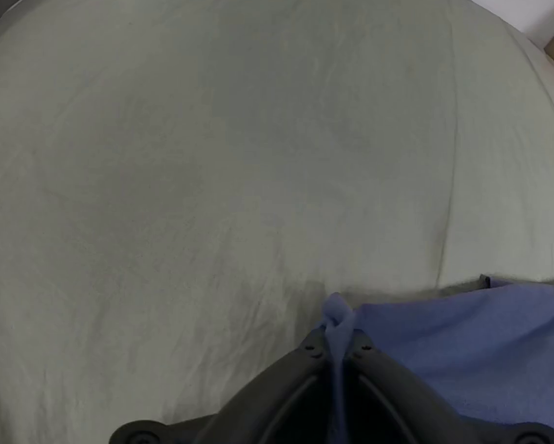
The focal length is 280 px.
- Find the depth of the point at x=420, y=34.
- 25 cm
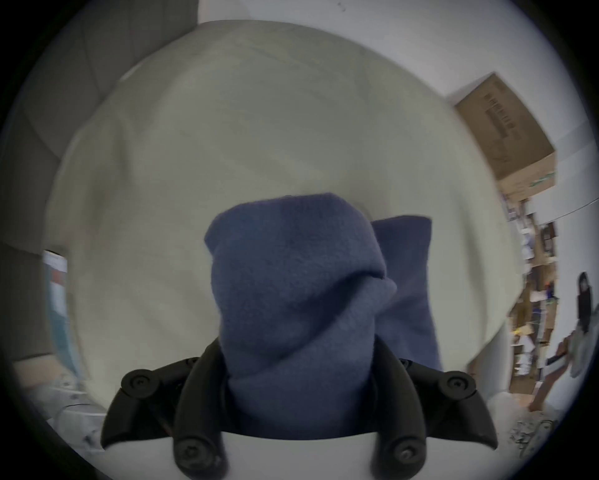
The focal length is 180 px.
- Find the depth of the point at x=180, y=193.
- 14 cm
